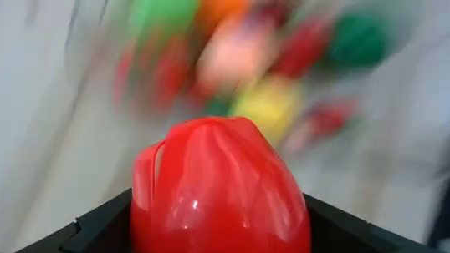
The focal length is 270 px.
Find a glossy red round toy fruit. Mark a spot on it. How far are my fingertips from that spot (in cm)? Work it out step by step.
Where the fingertips would meet: at (212, 200), depth ≈ 11.0 cm
Glossy red round toy fruit: at (221, 237), depth ≈ 6.9 cm
Forward = object depth − fingertip depth = 6.9 − 11.0 = -4.1 cm
Right of the fingertips ≈ -0.1 cm
Down from the fingertips ≈ 0.2 cm
Total distance = √(forward² + right² + down²) = √((-4.1)² + (-0.1)² + 0.2²) = 4.1 cm
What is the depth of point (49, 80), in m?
0.220
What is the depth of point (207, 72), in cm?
24.0
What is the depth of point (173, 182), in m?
0.075
